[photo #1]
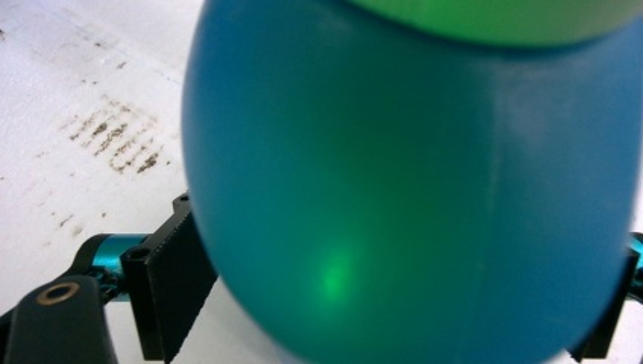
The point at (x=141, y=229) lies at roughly 18.9 cm from the camera.
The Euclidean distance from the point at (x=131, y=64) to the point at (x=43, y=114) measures 6.8 cm.
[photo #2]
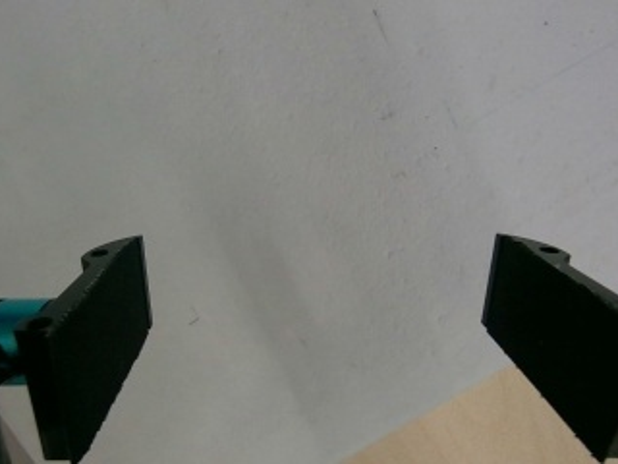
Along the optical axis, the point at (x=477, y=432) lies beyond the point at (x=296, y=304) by 4.3 cm.
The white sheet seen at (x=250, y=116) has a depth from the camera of 18.8 cm.
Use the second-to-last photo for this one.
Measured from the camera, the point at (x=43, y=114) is 22.1 cm away.
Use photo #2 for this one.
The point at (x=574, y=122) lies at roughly 22.1 cm from the camera.
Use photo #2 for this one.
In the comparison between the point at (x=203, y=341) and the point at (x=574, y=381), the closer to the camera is the point at (x=574, y=381).
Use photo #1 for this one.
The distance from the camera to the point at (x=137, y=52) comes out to 25.7 cm.
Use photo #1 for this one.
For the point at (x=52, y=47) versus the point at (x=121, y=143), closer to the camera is the point at (x=121, y=143).
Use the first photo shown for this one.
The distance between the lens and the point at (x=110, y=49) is 25.6 cm.
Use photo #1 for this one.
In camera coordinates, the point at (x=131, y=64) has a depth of 25.0 cm.
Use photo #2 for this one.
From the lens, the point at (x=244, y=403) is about 20.6 cm away.
